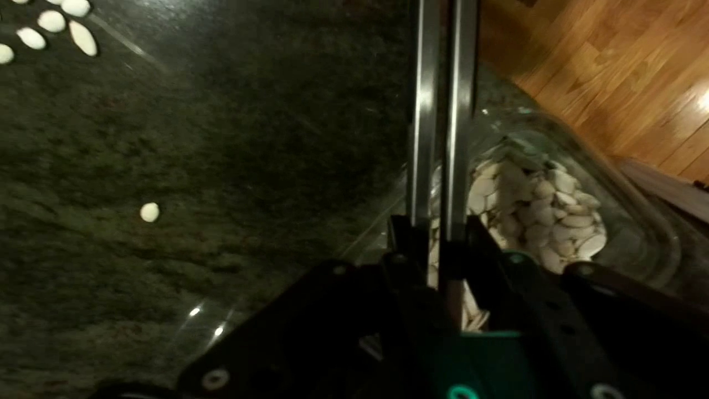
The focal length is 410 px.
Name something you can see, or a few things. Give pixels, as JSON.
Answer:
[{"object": "clear plastic container", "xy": [631, 244]}]

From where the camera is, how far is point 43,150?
0.32 metres

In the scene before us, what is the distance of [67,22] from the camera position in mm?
284

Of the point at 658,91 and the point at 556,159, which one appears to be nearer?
the point at 556,159

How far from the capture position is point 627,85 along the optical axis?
1054mm

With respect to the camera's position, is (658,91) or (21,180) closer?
(21,180)

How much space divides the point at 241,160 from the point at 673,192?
0.99 metres

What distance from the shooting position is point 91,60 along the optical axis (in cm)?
29.0

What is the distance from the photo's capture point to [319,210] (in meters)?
0.31

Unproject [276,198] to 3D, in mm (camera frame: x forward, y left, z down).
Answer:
(309, 63, -2)

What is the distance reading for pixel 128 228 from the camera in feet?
1.08

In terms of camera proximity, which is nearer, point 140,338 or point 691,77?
point 140,338

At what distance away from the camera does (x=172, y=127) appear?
11.80 inches

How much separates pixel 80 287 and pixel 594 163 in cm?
40.3

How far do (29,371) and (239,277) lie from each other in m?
0.25

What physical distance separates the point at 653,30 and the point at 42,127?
49.28 inches

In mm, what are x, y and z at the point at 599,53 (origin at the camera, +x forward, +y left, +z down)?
(1035, -613, -376)

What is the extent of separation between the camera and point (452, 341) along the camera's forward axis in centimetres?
8.4
